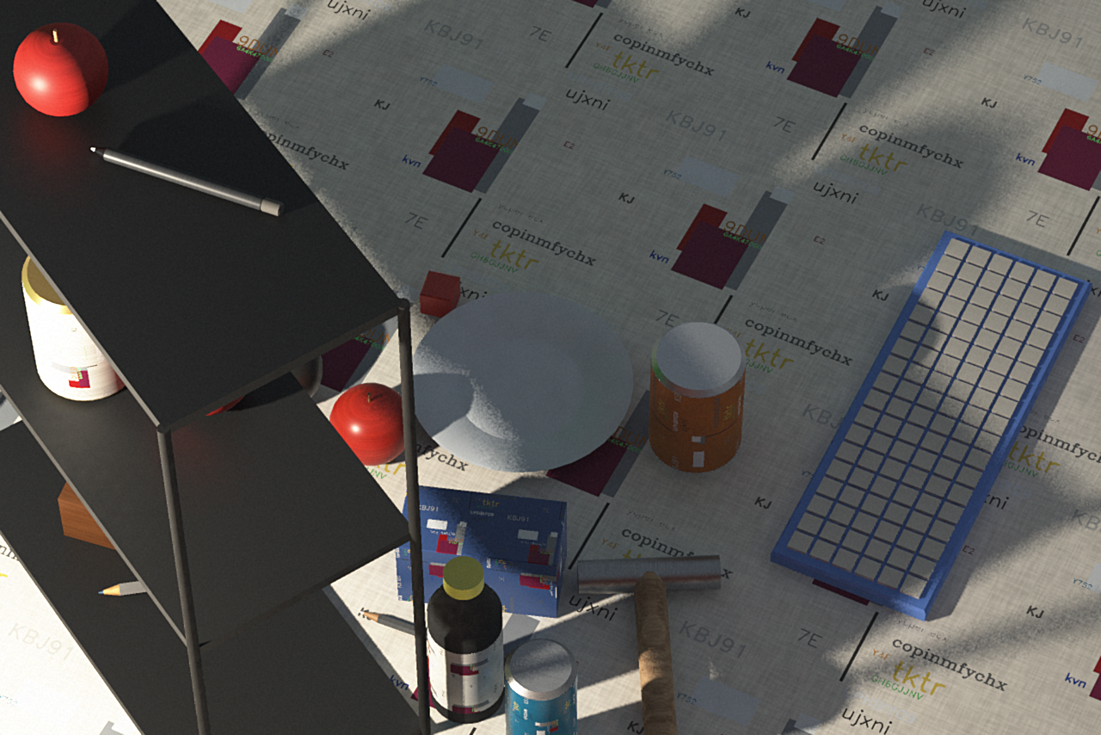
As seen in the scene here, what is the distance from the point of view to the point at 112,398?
2.842m

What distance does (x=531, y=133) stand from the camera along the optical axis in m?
3.343

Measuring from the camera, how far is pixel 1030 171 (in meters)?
3.317

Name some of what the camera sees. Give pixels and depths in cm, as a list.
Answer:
- plate (521, 381): 318.2 cm
- bottle (465, 644): 290.4 cm

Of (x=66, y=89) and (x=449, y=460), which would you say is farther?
(x=449, y=460)

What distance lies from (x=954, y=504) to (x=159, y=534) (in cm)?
67.3

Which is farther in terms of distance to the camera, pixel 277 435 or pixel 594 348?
pixel 594 348

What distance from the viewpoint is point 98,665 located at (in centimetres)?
301.4

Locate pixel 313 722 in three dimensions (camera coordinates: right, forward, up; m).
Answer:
(-0.179, 2.984, -0.268)

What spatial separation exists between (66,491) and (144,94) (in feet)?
1.583

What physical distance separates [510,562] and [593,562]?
8.4 cm

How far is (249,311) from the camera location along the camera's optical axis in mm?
2560

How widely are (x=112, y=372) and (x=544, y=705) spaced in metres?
0.393

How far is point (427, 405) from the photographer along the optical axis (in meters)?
3.156

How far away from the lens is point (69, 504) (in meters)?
3.048

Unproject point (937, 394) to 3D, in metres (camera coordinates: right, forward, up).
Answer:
(0.309, 3.157, -0.022)

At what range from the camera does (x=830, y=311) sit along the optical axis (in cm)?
322.9

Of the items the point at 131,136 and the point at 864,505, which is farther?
the point at 864,505
